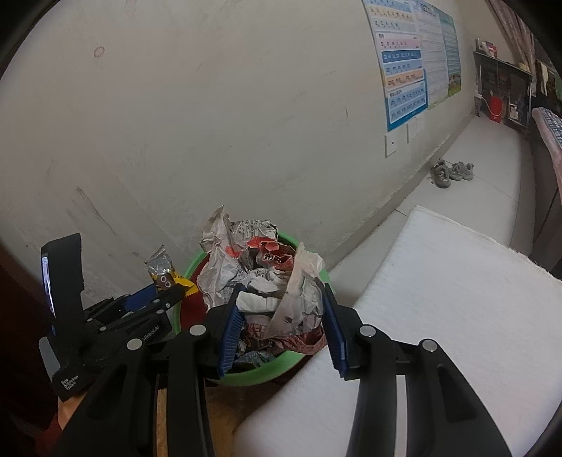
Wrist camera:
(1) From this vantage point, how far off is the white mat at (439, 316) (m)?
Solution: Roughly 0.206 m
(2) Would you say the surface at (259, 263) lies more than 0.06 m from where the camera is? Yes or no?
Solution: Yes
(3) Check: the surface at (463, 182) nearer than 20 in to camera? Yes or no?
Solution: No
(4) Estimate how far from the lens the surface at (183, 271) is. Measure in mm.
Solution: Roughly 459 mm
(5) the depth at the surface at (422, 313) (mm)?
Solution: Roughly 218 mm
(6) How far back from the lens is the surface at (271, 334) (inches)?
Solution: Roughly 3.7 in
